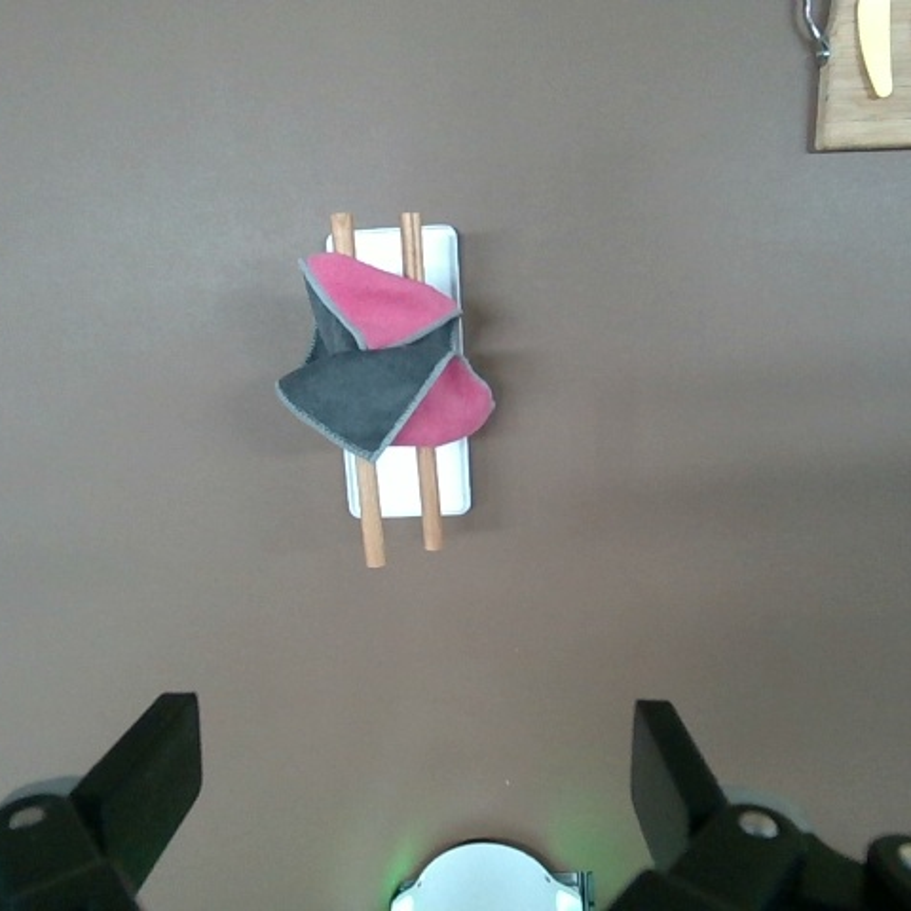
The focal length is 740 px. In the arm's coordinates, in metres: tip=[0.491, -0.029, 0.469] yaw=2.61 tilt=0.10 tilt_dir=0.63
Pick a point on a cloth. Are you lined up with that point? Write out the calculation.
Cloth: at (384, 355)
Going straight down, the gripper lands at: (474, 436)
Error right in the image ≈ -0.054 m
Error up in the image ≈ 0.075 m
Image right, in the arm's axes = (cos(yaw), sin(yaw)) = (cos(2.61), sin(2.61)) = (-0.862, 0.507)
Image up, in the arm's axes = (-sin(yaw), cos(yaw)) = (-0.507, -0.862)
Move = error right · image right + error up · image up = -0.054 · (-0.862, 0.507) + 0.075 · (-0.507, -0.862) = (0.009, -0.092) m
Goal = tip + move = (0.491, -0.029) + (0.009, -0.092) = (0.500, -0.121) m
Distance to move = √(0.009² + (-0.092)²) = 0.092 m
Lined up (within 0.02 m)? 0.092 ≥ 0.02, so no
